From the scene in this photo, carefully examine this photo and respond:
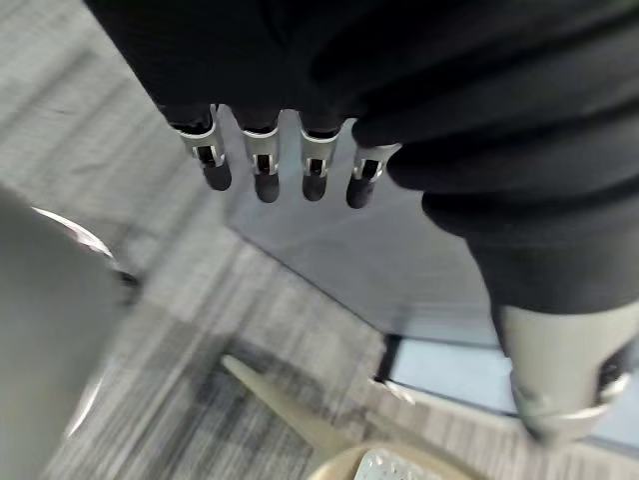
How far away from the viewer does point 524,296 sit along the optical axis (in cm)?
11.7

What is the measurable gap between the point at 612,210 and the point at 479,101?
4.4 centimetres

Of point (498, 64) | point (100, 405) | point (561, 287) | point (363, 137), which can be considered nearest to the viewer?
point (498, 64)

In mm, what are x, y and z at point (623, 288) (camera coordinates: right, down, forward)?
(98, 13, 100)

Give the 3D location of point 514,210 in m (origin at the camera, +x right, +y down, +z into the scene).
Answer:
(0.050, -0.010, 0.081)

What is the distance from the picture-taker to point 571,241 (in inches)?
3.28

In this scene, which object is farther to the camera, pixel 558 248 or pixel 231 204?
pixel 231 204

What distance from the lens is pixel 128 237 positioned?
0.535m

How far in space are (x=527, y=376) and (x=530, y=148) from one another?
13.9 centimetres

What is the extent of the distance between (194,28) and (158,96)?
3.1 centimetres

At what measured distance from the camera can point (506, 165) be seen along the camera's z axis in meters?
0.068

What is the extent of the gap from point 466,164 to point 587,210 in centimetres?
3.1

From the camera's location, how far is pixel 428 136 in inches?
2.81

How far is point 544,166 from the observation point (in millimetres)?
65

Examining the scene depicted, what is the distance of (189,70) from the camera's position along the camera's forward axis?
7.6 centimetres

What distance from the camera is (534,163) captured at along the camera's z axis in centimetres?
6.6

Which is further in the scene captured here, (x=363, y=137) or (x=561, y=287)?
(x=561, y=287)

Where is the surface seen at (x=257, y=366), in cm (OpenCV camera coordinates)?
(-15.3, 25.1, 65.3)

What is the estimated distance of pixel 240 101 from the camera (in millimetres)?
84

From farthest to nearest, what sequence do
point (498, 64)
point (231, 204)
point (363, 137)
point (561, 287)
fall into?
point (231, 204), point (561, 287), point (363, 137), point (498, 64)

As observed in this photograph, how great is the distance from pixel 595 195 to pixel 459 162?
3.1cm

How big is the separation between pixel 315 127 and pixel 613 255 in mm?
112

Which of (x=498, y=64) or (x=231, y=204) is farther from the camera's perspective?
(x=231, y=204)
